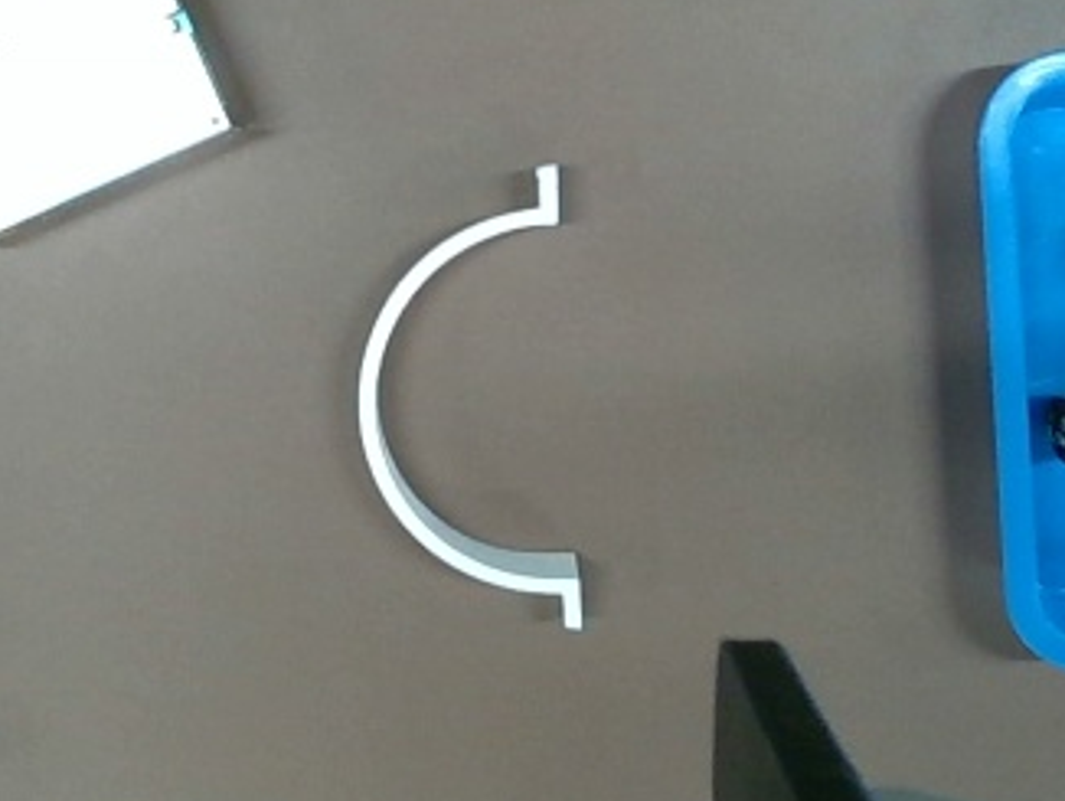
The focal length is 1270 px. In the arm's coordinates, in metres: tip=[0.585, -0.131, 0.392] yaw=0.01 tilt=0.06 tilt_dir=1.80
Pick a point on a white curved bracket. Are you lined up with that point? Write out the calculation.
White curved bracket: at (501, 567)
Going straight down, the gripper lands at: (413, 346)
Gap right in the image: about 0.037 m
Gap up in the image: about -0.094 m
Image right, in the arm's axes = (cos(yaw), sin(yaw)) = (cos(0.01), sin(0.01)) = (1.000, 0.010)
Image up, in the arm's axes = (-sin(yaw), cos(yaw)) = (-0.010, 1.000)
Move = gap right * image right + gap up * image up = 0.037 * (1.000, 0.010) + (-0.094) * (-0.010, 1.000) = (0.038, -0.094) m
Goal = tip + move = (0.585, -0.131) + (0.038, -0.094) = (0.623, -0.225) m
Length of the move = sqrt(0.038^2 + (-0.094)^2) = 0.101 m
Lined up (within 0.02 m)? 0.101 >= 0.02, so no
